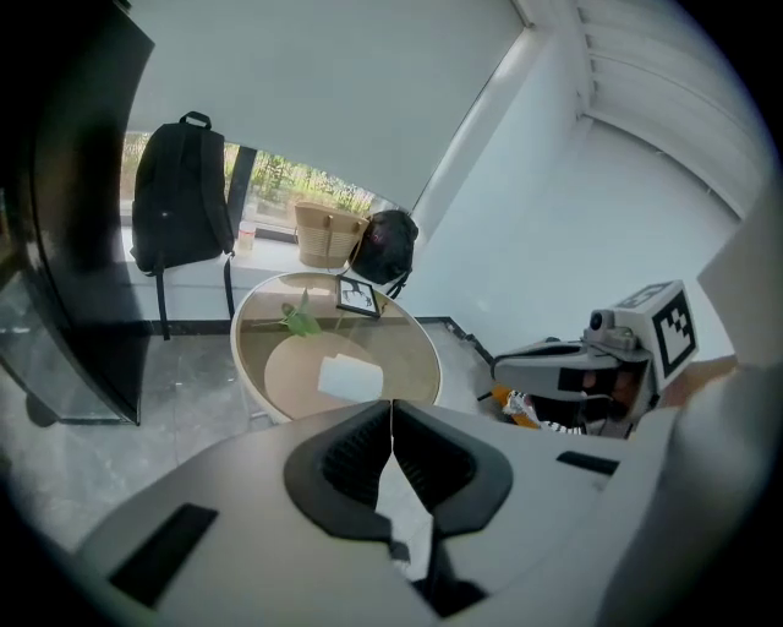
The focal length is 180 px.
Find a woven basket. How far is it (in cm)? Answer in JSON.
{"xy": [327, 232], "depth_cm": 78.9}
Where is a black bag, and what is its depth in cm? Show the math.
Pixel: (385, 244)
Endpoints: (364, 234), (412, 260)
Apparent size = √((412 - 364)² + (260 - 234)²) = 55 px
True size ≈ 29.2 cm
Depth = focal length × true size / apparent size = 180 × 29.2 / 55 = 95.6 cm
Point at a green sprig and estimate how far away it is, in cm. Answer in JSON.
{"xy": [297, 320], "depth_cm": 43.6}
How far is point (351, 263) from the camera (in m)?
1.02
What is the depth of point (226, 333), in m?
0.78
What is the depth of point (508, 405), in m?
1.03
